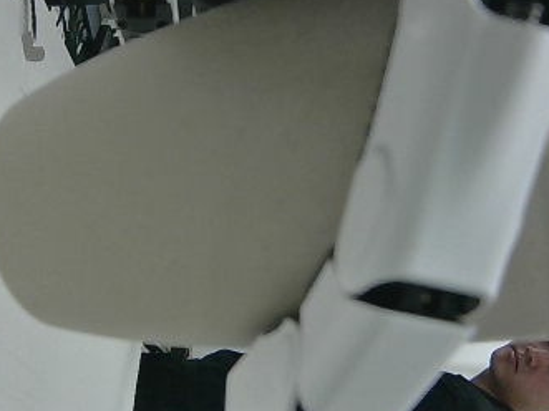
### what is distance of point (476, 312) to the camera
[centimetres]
9.1

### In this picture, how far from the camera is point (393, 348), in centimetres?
9.3

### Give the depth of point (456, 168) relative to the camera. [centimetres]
8.1

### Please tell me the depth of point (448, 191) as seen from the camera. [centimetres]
8.2

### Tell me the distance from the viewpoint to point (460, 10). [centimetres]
7.5

